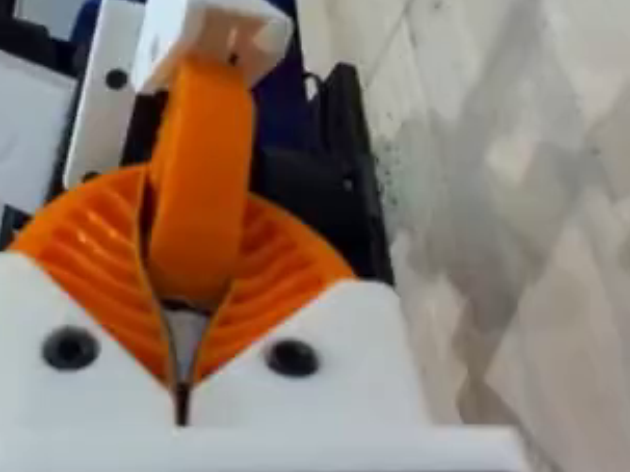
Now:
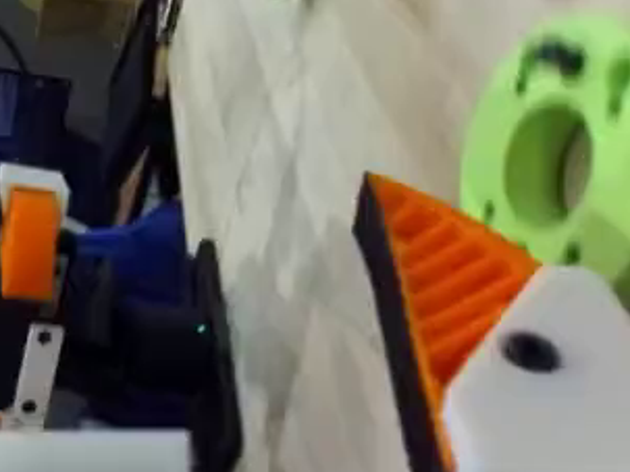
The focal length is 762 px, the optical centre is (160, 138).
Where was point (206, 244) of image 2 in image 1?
[345, 69]
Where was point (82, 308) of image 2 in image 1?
hidden
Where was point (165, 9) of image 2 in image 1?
out of view
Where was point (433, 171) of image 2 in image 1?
out of view
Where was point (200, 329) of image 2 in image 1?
[346, 184]
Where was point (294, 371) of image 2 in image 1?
[512, 294]
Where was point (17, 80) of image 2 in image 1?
out of view
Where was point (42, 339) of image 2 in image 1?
hidden
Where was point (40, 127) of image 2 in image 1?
out of view
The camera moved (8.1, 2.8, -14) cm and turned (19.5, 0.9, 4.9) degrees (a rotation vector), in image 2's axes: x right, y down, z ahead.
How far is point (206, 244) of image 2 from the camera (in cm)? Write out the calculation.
Same point in image 1: (345, 69)
Lens distortion: small
With the camera's turn undone = (345, 69) rotated by (-19.5, -0.9, -4.9) degrees = (341, 316)
Parallax in x = 341 - 206 = 135 px
Pixels from centre = 341 - 160 = 181 px
Depth = (focal length * move right - pixels from centre * move ahead) / parallax = (762 * 8.1 - 181 * (-14)) / 135 = (6172.2 - (-2534)) / 135 = 8706.2 / 135 = 64.5 cm
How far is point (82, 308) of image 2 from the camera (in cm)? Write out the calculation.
Same point in image 1: hidden, so can't triangulate
Estimated depth ~ 51.5 cm
